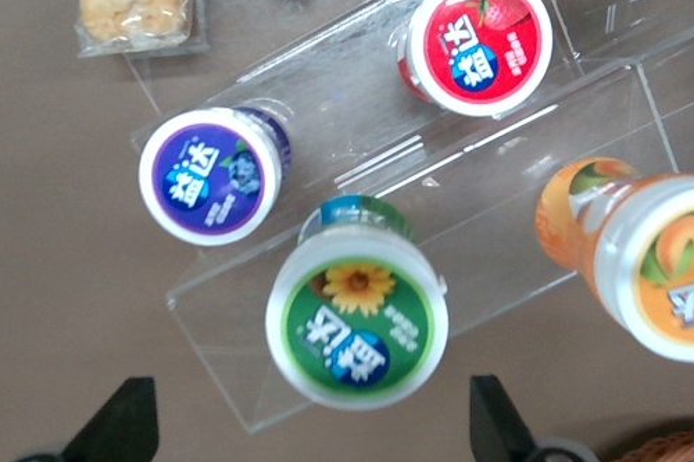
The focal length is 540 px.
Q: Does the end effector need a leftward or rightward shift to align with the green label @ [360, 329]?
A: Relative to my fingers, the green label @ [360, 329] is on my right.
